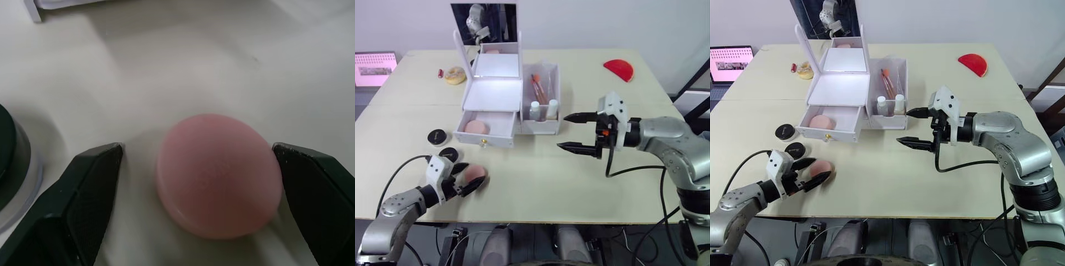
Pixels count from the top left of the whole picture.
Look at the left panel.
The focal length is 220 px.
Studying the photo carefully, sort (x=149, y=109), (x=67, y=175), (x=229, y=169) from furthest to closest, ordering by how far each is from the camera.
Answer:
(x=149, y=109) → (x=229, y=169) → (x=67, y=175)

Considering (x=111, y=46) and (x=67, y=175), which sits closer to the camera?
(x=67, y=175)

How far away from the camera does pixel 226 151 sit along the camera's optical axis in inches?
3.50

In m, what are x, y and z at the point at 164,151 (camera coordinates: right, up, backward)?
(-0.006, -0.008, -0.092)

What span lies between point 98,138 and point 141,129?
0.83 inches

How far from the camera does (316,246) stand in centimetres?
6.8

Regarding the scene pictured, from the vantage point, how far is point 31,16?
0.460ft

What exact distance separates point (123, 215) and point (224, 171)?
4.5 cm

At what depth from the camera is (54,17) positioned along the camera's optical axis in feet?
0.500

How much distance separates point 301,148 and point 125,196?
73 mm

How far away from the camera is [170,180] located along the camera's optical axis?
0.086 meters

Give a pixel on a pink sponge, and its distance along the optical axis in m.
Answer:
[217, 175], 0.086 m

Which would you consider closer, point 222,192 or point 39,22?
point 222,192

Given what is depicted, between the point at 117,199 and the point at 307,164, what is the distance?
74 mm

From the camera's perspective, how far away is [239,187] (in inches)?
3.24

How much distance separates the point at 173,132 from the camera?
9.6cm

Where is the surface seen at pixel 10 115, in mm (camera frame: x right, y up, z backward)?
(-60, 6, -78)

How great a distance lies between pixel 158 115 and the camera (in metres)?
0.118
